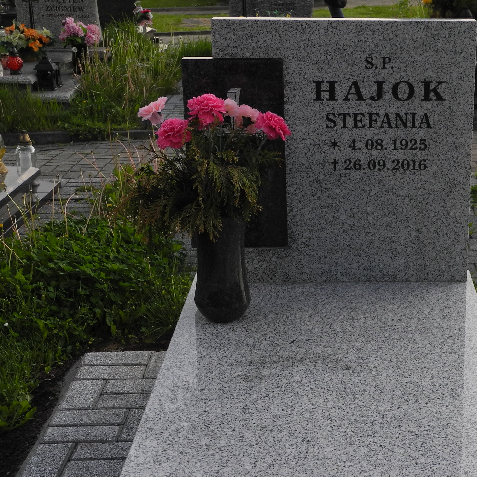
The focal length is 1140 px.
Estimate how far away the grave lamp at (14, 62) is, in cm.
925.7
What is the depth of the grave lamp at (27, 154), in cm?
633.9
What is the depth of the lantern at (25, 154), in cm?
633.9
